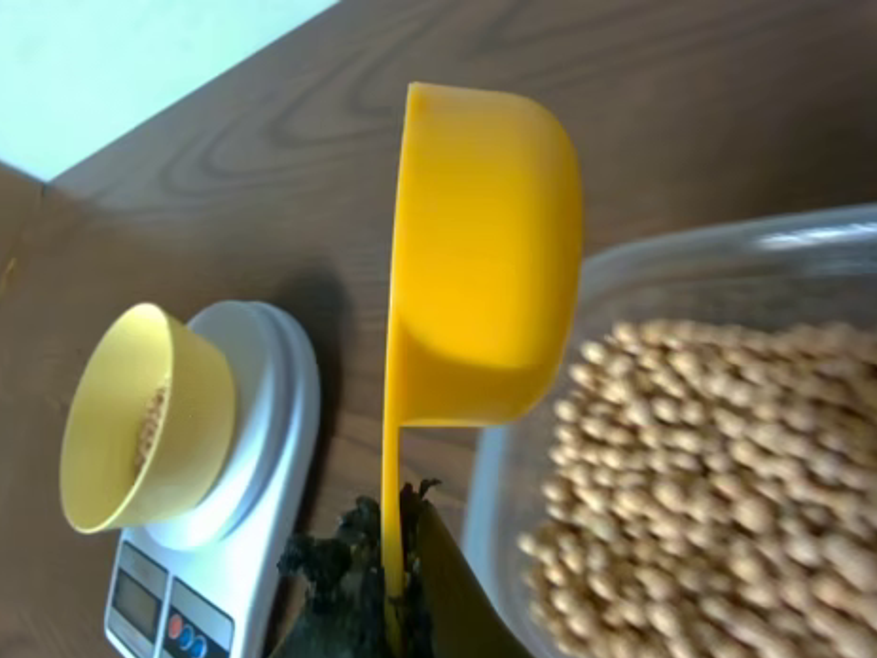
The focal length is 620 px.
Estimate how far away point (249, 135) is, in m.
0.51
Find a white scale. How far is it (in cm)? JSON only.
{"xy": [194, 571], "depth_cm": 32.7}
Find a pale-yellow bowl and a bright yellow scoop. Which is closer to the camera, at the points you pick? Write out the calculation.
Pale-yellow bowl: pixel (152, 351), depth ≈ 35.8 cm
Bright yellow scoop: pixel (487, 230), depth ≈ 9.5 cm
Comparison: 9.5 < 35.8
Closer: bright yellow scoop
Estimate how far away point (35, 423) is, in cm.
65.9
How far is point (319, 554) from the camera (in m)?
0.08
